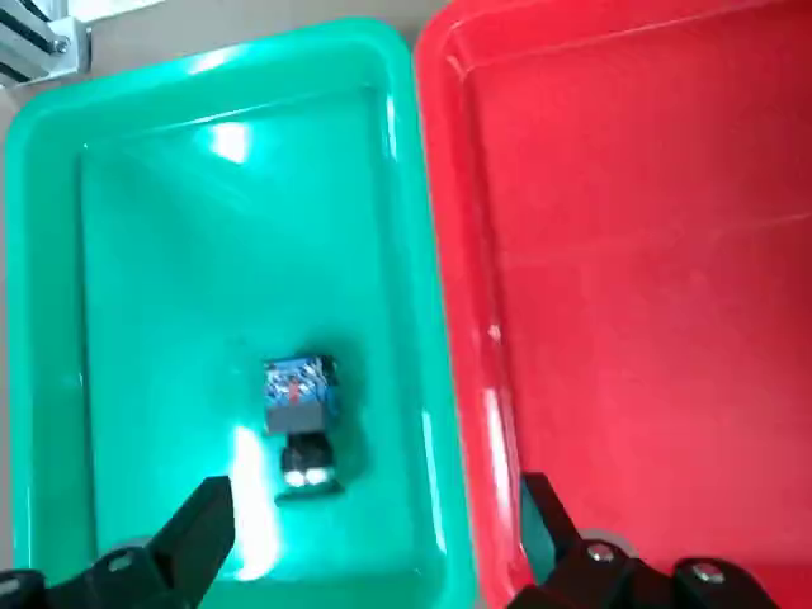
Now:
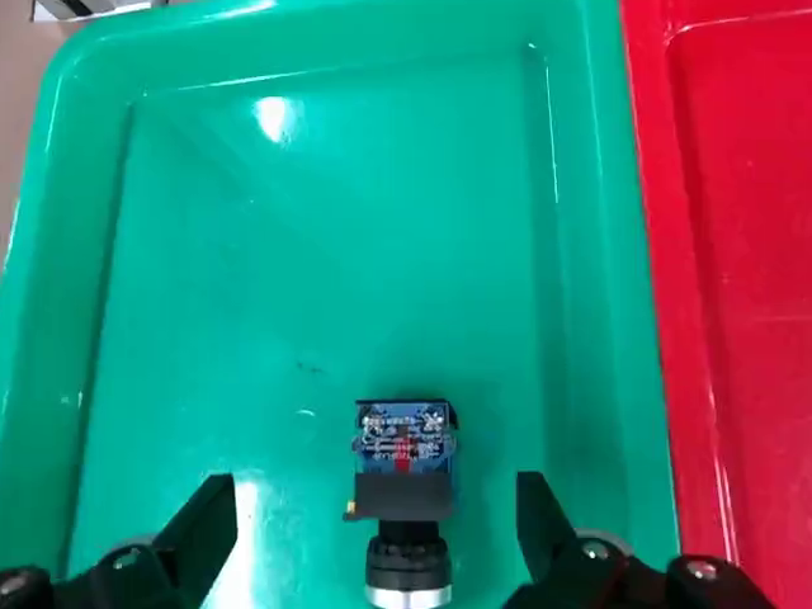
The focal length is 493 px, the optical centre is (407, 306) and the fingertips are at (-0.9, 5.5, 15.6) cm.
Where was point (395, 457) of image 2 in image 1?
[289, 395]
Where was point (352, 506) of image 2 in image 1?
[266, 429]
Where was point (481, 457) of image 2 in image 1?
[353, 385]
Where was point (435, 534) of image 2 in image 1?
[323, 438]
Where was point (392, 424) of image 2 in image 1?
[285, 374]
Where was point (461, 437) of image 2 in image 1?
[337, 374]
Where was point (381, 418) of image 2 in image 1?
[278, 371]
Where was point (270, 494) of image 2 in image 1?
[222, 428]
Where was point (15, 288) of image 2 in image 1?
[17, 312]
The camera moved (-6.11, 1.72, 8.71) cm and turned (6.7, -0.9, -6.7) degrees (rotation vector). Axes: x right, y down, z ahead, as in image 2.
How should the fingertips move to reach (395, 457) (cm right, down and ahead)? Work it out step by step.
Match in image 1: (289, 395)
Lens distortion: small
With the camera's turn undone = (289, 395) rotated by (-6.7, 0.9, 6.7) degrees = (281, 441)
Parallax in x = 281 - 395 = -114 px
Pixels from centre = 281 - 407 = -126 px
Depth = (focal length * move right - pixels from centre * move ahead) / parallax = (493 * (-6.11) - (-126) * 8.71) / (-114) = (-3012.23 - (-1097.46)) / (-114) = -1914.77 / (-114) = 16.8 cm
Right of the camera = (x - centre x) * depth / focal length = (395 - 407) * 16.8 / 493 = -0.4 cm
Down from the camera = (y - centre y) * depth / focal length = (457 - 306) * 16.8 / 493 = 5.1 cm
Offset = (right, down, depth) - fingertips = (-0.4, 5.1, 16.8) - (-0.9, 5.5, 15.6) = (0.5, -0.4, 1.2) cm
If I closed now, would that point be between the fingertips? maybe
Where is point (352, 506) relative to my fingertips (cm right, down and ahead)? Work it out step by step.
Match in image 1: (266, 429)
Lens distortion: small
With the camera's turn undone = (266, 429) rotated by (-6.7, 0.9, 6.7) degrees = (252, 474)
Parallax in x = 252 - 352 = -100 px
Pixels from centre = 252 - 407 = -155 px
Depth = (focal length * move right - pixels from centre * move ahead) / parallax = (493 * (-6.11) - (-155) * 8.71) / (-100) = (-3012.23 - (-1350.05)) / (-100) = -1662.18 / (-100) = 16.6 cm
Right of the camera = (x - centre x) * depth / focal length = (352 - 407) * 16.6 / 493 = -1.9 cm
Down from the camera = (y - centre y) * depth / focal length = (506 - 306) * 16.6 / 493 = 6.7 cm
Offset = (right, down, depth) - fingertips = (-1.9, 6.7, 16.6) - (-0.9, 5.5, 15.6) = (-1.0, 1.2, 1.0) cm
If I closed now, would that point be between the fingertips? maybe
